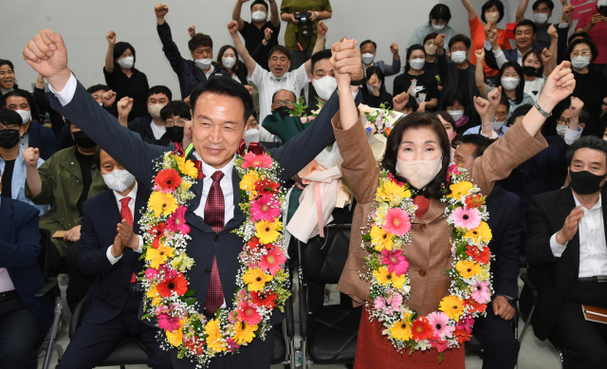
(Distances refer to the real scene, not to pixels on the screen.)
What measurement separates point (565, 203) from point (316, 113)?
185cm

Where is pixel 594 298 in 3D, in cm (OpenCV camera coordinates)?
(193, 76, 313)

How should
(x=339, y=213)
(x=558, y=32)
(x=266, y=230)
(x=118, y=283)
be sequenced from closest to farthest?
(x=266, y=230) < (x=118, y=283) < (x=339, y=213) < (x=558, y=32)

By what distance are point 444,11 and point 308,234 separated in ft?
19.3

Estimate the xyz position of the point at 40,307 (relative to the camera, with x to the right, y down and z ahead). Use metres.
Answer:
(-1.74, 0.81, 3.12)

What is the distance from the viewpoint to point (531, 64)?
6.13 metres

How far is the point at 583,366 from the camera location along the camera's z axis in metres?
2.90

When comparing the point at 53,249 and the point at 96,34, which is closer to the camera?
the point at 53,249

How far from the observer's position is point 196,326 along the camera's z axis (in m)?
1.96

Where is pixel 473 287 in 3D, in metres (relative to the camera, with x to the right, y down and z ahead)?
(0.78, 0.47, 2.16)

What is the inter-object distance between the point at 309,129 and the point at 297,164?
0.17 metres

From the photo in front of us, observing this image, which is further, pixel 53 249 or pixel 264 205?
pixel 53 249

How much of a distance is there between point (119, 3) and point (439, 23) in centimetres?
528

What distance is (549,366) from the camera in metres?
3.50

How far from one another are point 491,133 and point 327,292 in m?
2.13

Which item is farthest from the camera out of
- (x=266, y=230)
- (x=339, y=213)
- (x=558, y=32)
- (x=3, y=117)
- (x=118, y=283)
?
(x=558, y=32)

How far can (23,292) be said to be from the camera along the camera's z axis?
307cm

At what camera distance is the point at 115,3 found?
7.93 metres

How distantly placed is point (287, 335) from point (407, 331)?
88cm

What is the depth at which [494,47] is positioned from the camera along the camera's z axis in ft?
21.2

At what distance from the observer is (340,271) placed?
3006mm

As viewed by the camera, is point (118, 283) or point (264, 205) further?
point (118, 283)

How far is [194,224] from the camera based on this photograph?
1.96m
